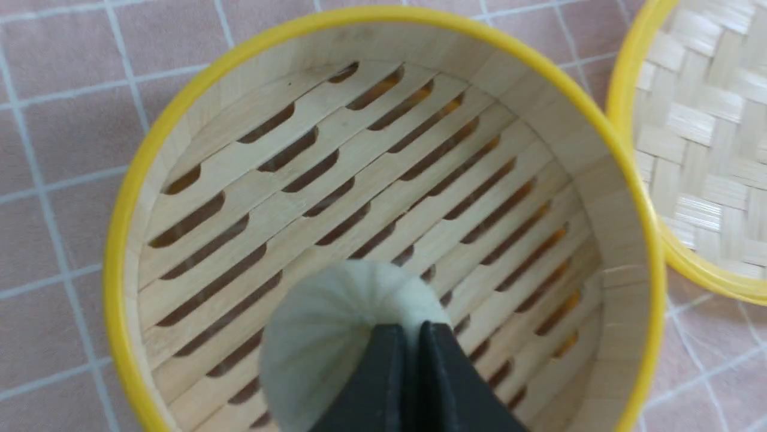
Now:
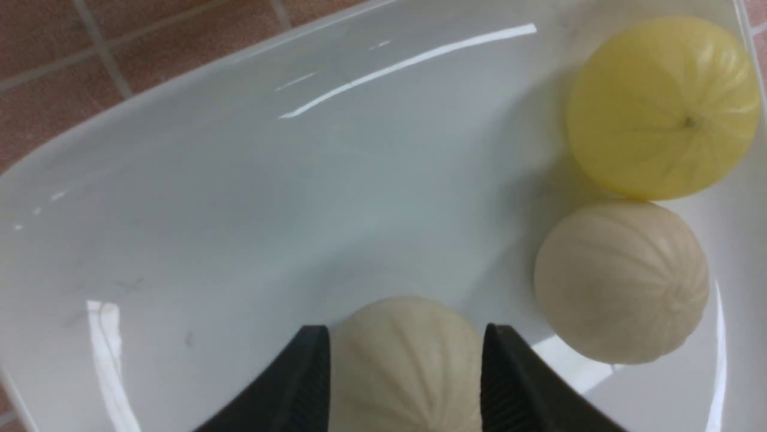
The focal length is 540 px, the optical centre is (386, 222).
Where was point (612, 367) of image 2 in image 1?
out of view
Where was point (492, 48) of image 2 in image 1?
out of view
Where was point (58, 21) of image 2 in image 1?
out of view
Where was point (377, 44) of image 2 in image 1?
out of view
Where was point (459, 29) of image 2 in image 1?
out of view
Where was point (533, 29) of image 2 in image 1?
out of view
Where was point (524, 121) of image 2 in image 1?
out of view
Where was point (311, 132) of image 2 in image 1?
out of view
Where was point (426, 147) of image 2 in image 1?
out of view
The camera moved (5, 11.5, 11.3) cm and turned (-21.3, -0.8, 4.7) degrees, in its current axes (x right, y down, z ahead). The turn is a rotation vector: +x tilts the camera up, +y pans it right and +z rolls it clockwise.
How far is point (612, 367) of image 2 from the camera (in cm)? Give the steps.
In image 1: out of view, so can't triangulate
Depth ~ 19.9 cm
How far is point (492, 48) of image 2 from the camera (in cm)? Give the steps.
In image 1: out of view, so can't triangulate
Depth ~ 17.0 cm
